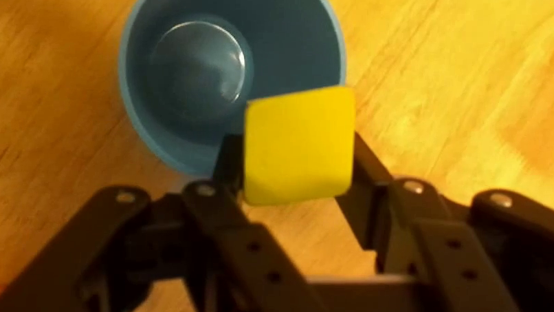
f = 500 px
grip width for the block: 1.2 in
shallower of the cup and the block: the block
